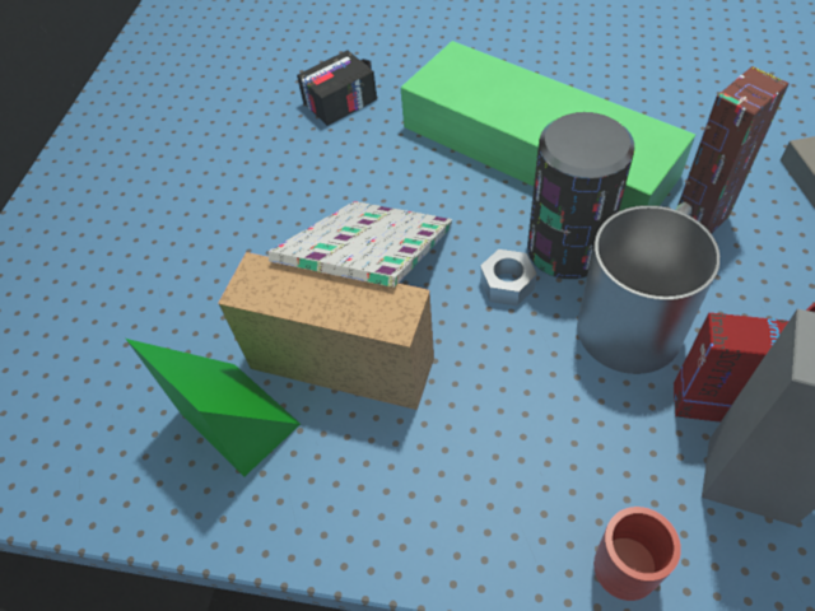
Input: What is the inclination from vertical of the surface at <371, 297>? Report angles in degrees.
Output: 90°
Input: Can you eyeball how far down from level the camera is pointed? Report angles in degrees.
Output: 55°
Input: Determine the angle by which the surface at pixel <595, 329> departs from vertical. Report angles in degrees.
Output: 0°
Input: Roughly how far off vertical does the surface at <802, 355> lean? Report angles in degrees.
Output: 89°
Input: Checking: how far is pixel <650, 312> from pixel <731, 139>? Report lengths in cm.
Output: 14.7 cm
